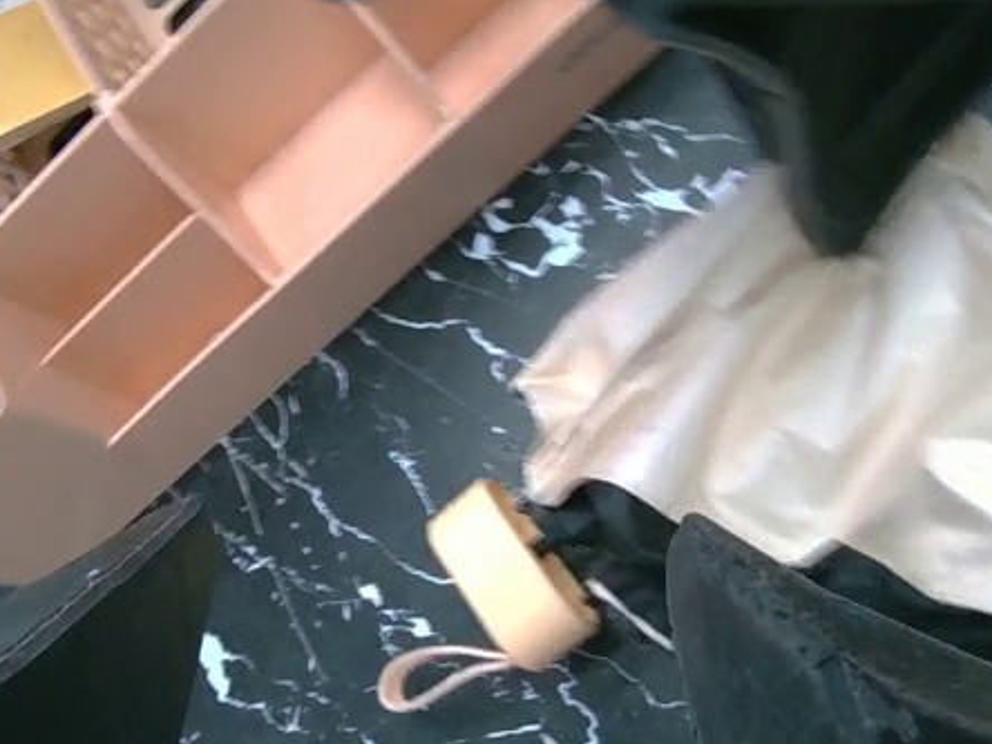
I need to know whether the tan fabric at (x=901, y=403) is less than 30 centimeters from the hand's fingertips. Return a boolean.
true
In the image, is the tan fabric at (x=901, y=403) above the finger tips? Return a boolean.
true
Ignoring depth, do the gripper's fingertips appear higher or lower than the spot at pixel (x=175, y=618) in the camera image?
higher
